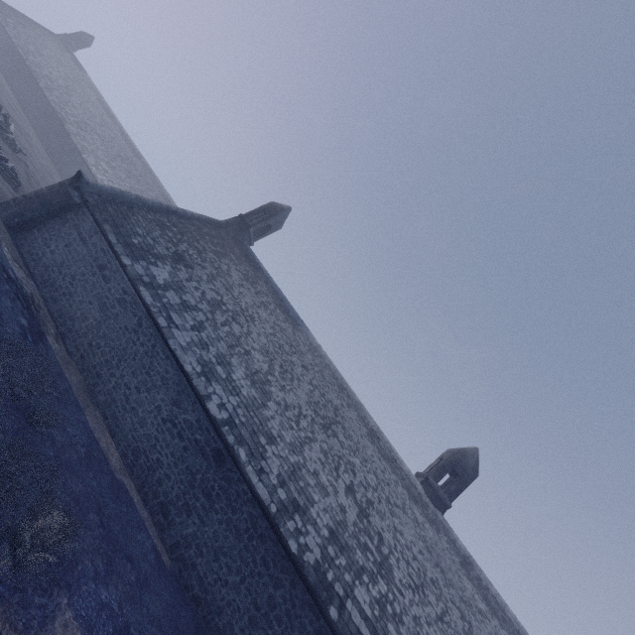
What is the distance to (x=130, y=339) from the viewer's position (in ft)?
36.8

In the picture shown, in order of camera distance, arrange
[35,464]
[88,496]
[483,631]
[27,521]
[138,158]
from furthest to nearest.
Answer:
[138,158], [483,631], [88,496], [35,464], [27,521]

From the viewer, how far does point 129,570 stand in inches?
282

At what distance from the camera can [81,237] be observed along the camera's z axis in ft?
40.9

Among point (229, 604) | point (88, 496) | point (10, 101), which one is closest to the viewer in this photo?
point (88, 496)

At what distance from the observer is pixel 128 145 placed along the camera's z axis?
42344mm

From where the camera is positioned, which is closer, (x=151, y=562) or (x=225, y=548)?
(x=151, y=562)

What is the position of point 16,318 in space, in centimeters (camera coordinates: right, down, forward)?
(-841, 4, 887)

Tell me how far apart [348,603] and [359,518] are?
2825 mm

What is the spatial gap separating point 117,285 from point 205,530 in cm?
897

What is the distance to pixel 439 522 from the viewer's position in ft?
51.8

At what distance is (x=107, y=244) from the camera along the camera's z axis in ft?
41.2

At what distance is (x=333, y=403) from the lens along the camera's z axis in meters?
16.0

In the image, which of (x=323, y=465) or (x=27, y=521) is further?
(x=323, y=465)

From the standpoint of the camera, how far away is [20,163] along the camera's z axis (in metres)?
19.9

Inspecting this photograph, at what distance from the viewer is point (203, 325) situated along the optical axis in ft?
42.4

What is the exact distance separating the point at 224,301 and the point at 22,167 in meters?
17.2

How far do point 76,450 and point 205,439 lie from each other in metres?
3.43

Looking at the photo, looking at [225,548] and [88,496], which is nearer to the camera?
[88,496]

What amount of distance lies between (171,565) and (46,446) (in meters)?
4.94

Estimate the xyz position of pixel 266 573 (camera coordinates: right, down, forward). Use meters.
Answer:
(-1.48, 7.42, 9.19)

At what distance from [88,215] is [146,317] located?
5312 millimetres

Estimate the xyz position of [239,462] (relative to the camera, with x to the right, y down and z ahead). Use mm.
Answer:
(-2453, 4578, 10000)
